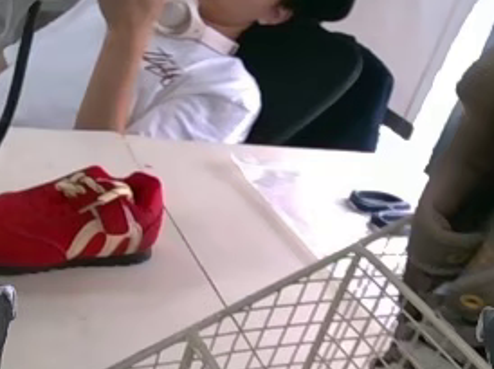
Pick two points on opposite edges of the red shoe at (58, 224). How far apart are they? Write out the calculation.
Actual size ≈ 6.4 cm
Opposite edges: (55, 182), (61, 266)
Size in pixels = √((61 − 55)² + (266 − 182)²) = 84 px
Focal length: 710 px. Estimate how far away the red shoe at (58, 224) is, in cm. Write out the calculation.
Depth = focal length × actual size ÷ size in pixels = 710 × 6.4 ÷ 84 = 54.1 cm
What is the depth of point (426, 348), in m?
0.27
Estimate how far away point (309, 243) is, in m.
0.70
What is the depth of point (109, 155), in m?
0.77
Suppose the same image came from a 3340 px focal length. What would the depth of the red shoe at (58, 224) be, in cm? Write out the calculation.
Depth = focal length × actual size ÷ size in pixels = 3340 × 6.4 ÷ 84 = 254.5 cm
